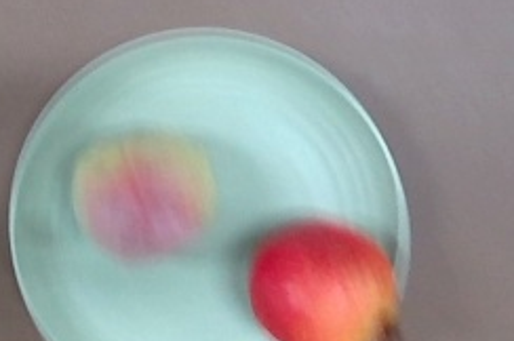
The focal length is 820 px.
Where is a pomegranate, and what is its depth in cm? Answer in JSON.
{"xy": [321, 278], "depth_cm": 42.4}
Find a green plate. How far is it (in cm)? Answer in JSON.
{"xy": [163, 333], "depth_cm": 49.5}
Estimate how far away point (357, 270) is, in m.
0.423
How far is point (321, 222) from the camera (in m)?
0.468
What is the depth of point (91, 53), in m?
0.475
